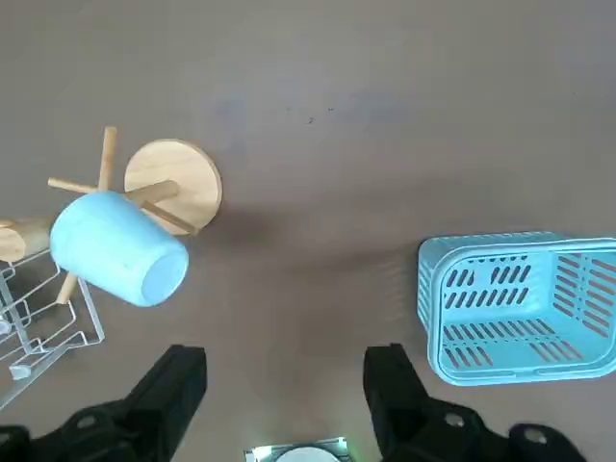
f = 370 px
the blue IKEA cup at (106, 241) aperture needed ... 6.5 cm
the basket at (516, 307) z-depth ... 65.4 cm
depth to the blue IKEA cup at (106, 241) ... 27.3 cm
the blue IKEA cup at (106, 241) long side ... 10.2 cm
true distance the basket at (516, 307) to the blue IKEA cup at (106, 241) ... 65.2 cm
